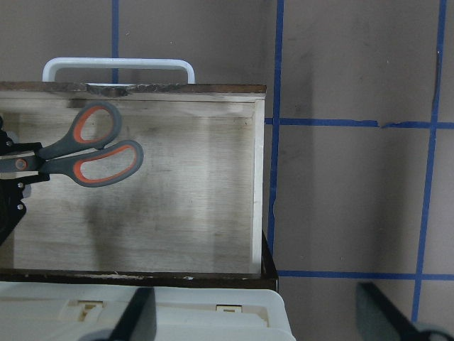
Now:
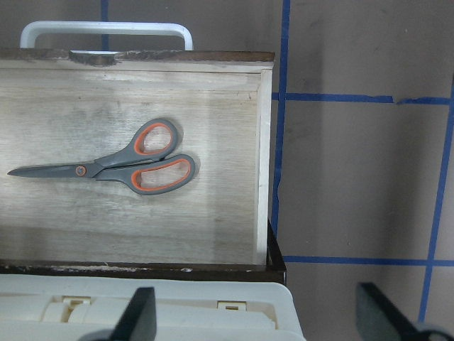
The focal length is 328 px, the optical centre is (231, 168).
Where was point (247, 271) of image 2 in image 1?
[243, 278]
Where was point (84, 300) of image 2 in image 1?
[97, 304]
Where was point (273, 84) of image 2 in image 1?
[266, 112]
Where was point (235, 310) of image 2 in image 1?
[232, 312]
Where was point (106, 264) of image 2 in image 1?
[116, 273]
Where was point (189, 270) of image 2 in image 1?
[190, 278]
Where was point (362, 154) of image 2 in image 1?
[351, 174]
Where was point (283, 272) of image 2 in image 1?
[275, 280]
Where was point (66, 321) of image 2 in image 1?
[81, 322]
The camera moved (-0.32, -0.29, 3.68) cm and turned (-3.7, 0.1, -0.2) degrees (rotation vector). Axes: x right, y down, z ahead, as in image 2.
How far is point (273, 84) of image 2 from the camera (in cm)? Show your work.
Same point in image 1: (266, 112)
Lens distortion: small
With the camera's turn undone = (266, 112) rotated by (3.7, -0.1, 0.2) degrees = (266, 90)
Disparity in x = 266 − 273 = -7 px, too small to triangulate
Estimated depth ≈ 45.4 cm
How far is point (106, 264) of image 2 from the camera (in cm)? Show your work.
Same point in image 1: (116, 273)
Lens distortion: small
With the camera's turn undone = (116, 273) rotated by (3.7, -0.1, 0.2) degrees = (117, 250)
Disparity in y = 250 − 264 = -14 px
Pixels from centre = 250 − 168 = 82 px
Depth = (focal length × move down − pixels from centre × move ahead) / disparity = (328 × (-0.29) − 82 × 3.68) / (-14) = (-95.12 − 301.76) / (-14) = -396.88 / (-14) = 28.3 cm
